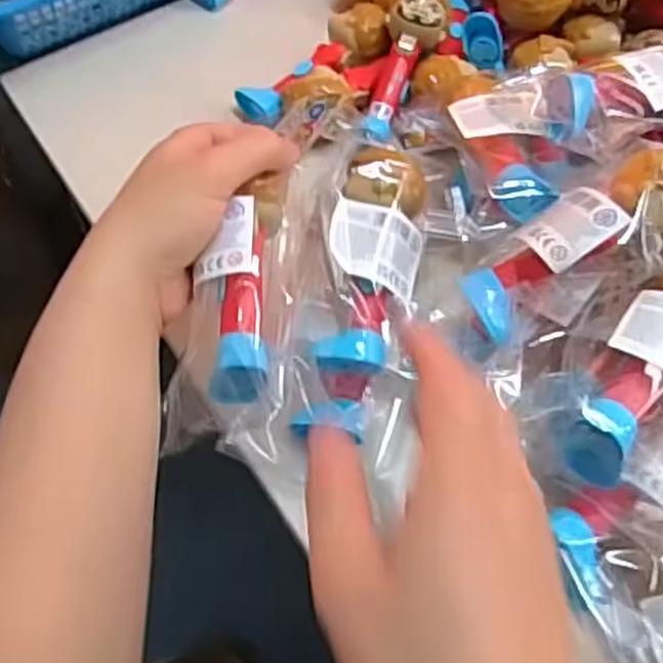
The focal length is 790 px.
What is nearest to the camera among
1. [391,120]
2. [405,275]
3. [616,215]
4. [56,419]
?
[56,419]

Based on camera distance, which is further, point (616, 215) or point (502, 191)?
point (502, 191)

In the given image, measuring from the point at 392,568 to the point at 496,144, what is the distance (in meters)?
0.279

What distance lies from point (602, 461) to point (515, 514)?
99 millimetres

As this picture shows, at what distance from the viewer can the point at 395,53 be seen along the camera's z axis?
525 millimetres

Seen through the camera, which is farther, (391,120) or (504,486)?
(391,120)

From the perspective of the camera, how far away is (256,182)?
37.1cm

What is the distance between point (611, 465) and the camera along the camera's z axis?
0.332 metres

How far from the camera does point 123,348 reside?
32.7cm

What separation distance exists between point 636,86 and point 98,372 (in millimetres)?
312

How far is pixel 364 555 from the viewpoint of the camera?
251mm

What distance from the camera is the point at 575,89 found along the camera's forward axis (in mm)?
422

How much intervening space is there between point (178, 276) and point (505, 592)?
0.627ft

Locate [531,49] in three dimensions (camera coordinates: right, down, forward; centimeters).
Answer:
(13.6, -19.2, 52.5)

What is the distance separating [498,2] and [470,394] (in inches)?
13.92

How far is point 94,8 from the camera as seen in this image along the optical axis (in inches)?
23.19

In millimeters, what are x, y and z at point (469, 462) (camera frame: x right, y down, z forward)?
(43, 40, 255)

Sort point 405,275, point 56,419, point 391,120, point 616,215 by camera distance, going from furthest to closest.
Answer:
point 391,120
point 405,275
point 616,215
point 56,419

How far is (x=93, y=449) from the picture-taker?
31.3cm

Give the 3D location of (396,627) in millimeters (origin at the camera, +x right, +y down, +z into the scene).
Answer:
(18, 83, 240)

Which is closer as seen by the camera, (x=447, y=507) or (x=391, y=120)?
(x=447, y=507)

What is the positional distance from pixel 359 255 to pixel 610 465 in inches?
5.91

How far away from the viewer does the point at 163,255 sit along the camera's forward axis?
0.339m
